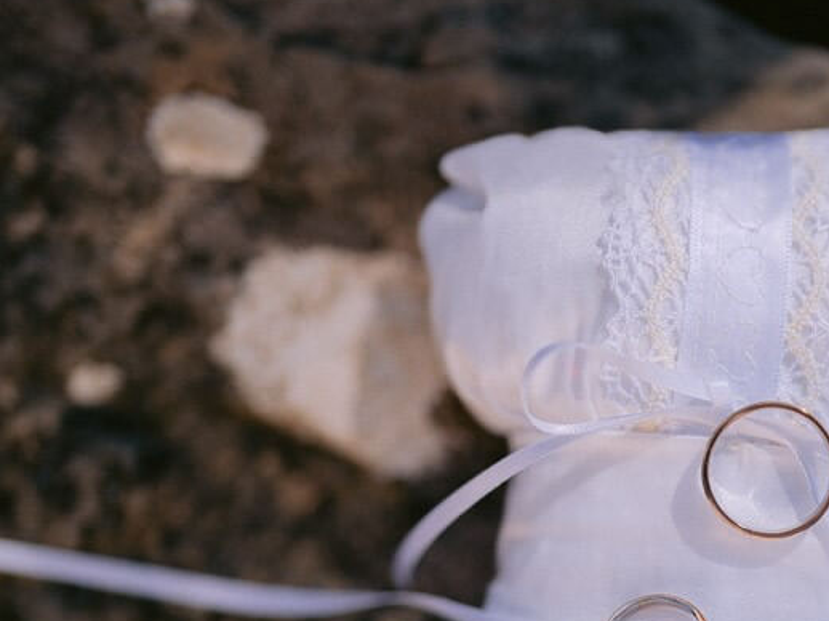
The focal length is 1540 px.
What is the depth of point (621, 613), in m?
0.227
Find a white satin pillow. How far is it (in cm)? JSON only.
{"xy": [631, 522], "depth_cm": 23.5}
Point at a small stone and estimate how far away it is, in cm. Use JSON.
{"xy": [340, 356], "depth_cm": 27.0}
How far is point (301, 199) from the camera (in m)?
0.273
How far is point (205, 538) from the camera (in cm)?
26.9
